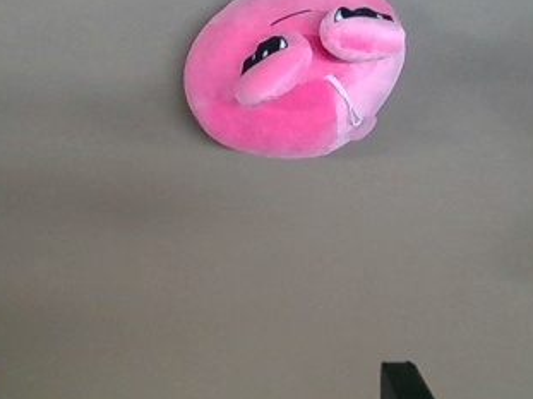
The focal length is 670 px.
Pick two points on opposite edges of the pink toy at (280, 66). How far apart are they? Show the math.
Actual span ≈ 18.0 cm
Opposite edges: (185, 66), (401, 66)
Span in pixels = 401 − 185 = 216 px
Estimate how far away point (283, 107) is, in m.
0.515
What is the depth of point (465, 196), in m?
0.668
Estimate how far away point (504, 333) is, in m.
0.697
